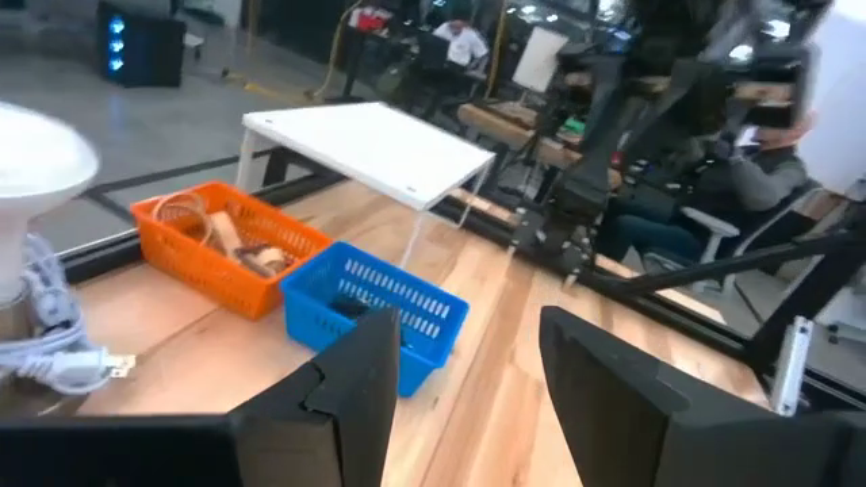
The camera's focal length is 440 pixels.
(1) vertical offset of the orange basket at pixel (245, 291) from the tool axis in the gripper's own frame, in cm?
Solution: down 10.9 cm
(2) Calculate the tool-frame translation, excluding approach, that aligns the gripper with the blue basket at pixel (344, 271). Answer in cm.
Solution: left 10.9 cm, down 12.7 cm
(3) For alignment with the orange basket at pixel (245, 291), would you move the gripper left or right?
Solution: left
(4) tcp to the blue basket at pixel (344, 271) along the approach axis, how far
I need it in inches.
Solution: 13.1 in
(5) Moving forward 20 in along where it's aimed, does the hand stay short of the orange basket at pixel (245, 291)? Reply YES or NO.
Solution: NO
